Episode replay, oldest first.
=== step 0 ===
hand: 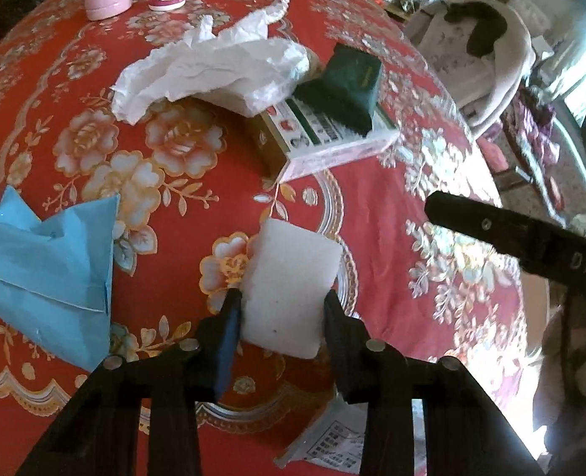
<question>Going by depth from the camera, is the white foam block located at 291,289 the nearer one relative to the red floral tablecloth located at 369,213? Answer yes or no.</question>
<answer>Yes</answer>
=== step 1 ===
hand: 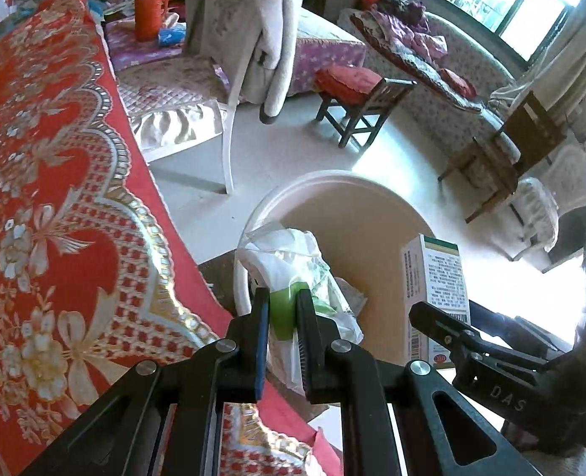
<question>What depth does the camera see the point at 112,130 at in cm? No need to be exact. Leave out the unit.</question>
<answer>20</answer>
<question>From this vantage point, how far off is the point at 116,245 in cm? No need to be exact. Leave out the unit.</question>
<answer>16</answer>
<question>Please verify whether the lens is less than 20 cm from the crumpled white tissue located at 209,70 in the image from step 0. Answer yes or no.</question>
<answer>Yes</answer>
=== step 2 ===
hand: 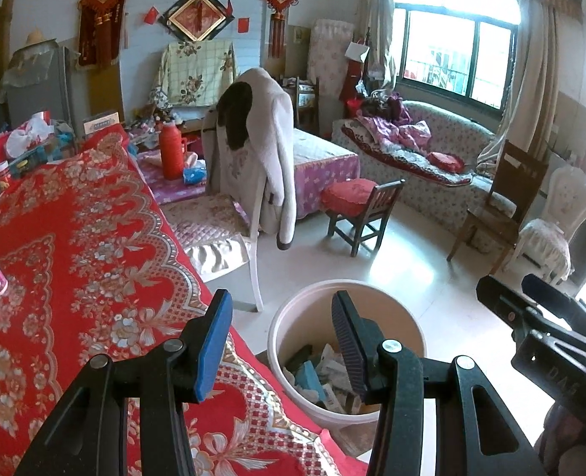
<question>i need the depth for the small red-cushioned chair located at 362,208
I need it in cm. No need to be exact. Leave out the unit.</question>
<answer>141</answer>
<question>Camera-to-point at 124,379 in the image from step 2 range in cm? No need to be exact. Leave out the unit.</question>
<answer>6</answer>
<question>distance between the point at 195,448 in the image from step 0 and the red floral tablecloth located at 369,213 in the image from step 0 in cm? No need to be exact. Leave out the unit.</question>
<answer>17</answer>
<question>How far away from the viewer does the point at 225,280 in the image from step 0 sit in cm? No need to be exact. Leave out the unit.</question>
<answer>13</answer>
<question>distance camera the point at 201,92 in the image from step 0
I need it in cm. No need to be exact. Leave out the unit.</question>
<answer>13</answer>
